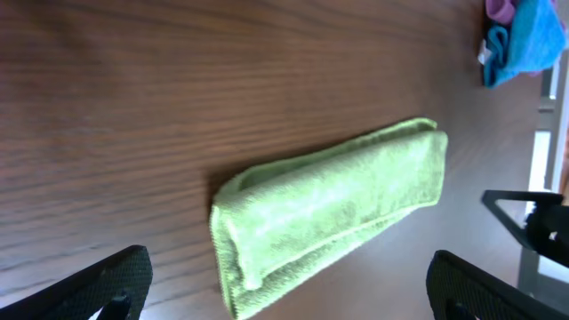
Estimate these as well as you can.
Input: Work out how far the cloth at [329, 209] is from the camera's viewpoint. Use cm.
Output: 26.2 centimeters
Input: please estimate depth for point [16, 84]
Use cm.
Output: 13.6 centimeters
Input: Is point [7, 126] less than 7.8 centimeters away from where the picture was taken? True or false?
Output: false
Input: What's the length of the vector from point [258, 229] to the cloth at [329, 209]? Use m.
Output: 0.078 meters
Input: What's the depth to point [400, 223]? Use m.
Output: 0.369 meters
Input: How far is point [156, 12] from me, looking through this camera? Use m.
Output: 0.168 meters
